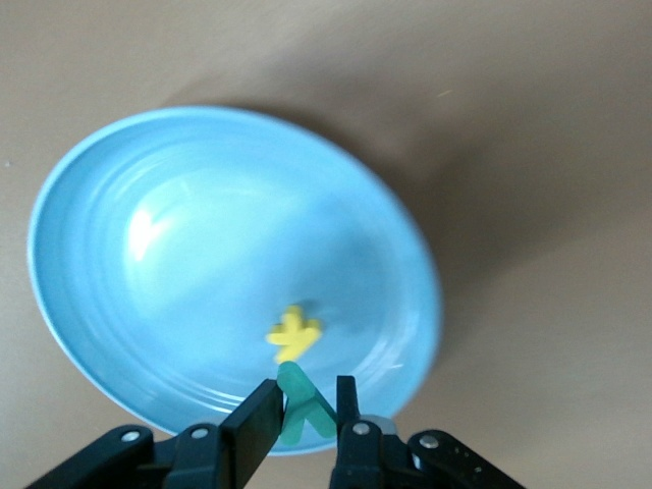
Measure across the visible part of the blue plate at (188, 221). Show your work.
Actual span ≈ 18.8 cm
Edges: (31, 281), (426, 250)
Span in the image = √((426 - 31)² + (281 - 250)²) = 396 px
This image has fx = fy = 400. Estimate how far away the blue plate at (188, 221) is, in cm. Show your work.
Depth = focal length × actual span / span in the image = 400 × 18.8 / 396 = 19.0 cm
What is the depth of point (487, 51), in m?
0.151
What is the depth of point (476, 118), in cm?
16.2
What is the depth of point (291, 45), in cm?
15.6
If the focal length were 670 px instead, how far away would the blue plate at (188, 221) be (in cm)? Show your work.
Depth = focal length × actual span / span in the image = 670 × 18.8 / 396 = 31.8 cm
